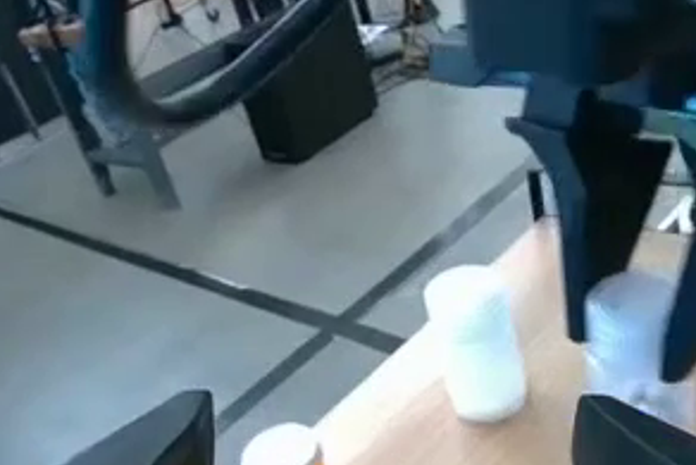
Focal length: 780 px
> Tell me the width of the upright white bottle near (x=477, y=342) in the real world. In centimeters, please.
The upright white bottle near (x=477, y=342): about 3.2 centimeters.
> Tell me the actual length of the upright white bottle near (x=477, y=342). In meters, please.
My estimate is 0.067 meters.
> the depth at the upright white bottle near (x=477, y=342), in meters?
Approximately 0.310 meters.
